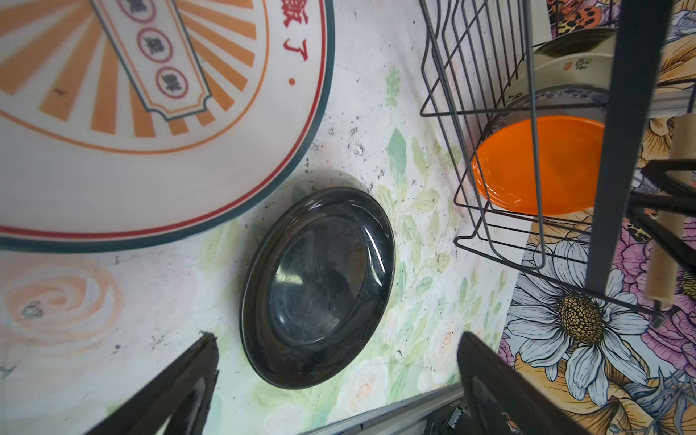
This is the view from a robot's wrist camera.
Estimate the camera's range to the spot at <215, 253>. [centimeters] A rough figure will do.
around 15 centimeters
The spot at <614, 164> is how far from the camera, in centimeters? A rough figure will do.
around 16 centimeters
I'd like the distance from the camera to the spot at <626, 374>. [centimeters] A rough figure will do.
around 53 centimeters
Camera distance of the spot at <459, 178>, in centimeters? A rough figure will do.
around 34 centimeters
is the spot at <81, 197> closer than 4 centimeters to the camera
no
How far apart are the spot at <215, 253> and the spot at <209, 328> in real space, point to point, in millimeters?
around 46 millimeters
